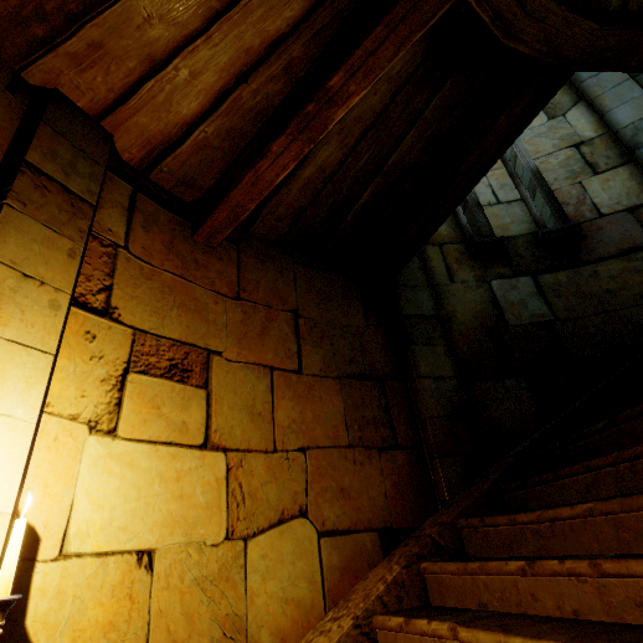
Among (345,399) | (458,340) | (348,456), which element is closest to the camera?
(348,456)

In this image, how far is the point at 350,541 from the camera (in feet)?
10.1

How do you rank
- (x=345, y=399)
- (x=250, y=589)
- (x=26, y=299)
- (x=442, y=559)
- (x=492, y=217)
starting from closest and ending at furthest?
(x=26, y=299) → (x=250, y=589) → (x=442, y=559) → (x=345, y=399) → (x=492, y=217)

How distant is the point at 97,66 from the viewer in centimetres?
249

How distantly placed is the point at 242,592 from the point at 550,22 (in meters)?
3.79

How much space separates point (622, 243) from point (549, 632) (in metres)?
4.59

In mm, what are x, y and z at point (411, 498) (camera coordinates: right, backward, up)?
(742, -3468, -1480)

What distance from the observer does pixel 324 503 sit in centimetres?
311

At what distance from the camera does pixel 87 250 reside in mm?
2542

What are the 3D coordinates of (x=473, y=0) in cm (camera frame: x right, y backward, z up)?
(80, -208, 170)

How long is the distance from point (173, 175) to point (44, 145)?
3.57ft

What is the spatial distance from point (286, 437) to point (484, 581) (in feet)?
5.10

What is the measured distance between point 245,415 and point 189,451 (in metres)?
0.54

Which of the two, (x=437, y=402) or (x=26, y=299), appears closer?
(x=26, y=299)

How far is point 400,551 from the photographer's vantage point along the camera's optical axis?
2.94 m

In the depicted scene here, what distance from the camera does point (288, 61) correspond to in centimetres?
264

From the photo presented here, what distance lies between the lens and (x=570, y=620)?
6.11 feet

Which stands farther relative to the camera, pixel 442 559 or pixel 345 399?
pixel 345 399

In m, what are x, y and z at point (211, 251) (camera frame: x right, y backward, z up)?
(-1.02, -3.56, 0.65)

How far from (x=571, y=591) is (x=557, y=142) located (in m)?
5.80

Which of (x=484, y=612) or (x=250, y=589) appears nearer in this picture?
(x=484, y=612)

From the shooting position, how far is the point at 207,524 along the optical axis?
2522mm

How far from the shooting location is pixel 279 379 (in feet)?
11.2
